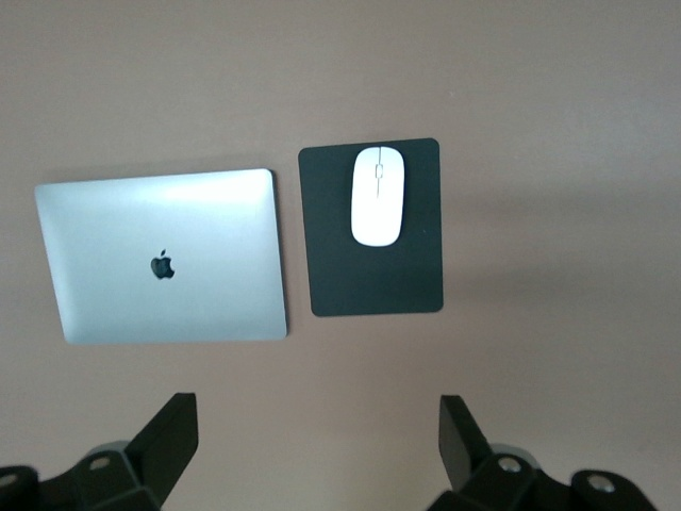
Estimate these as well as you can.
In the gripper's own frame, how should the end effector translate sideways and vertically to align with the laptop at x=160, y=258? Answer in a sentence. The in-plane displacement from the gripper axis to the laptop at x=160, y=258 amounts to 8.7 inches to the left and 1.3 inches up.
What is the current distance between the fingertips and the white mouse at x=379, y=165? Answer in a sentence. Measured from the fingertips, the white mouse at x=379, y=165 is 13.5 inches away.
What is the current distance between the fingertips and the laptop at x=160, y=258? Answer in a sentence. Measured from the fingertips, the laptop at x=160, y=258 is 16.5 inches away.
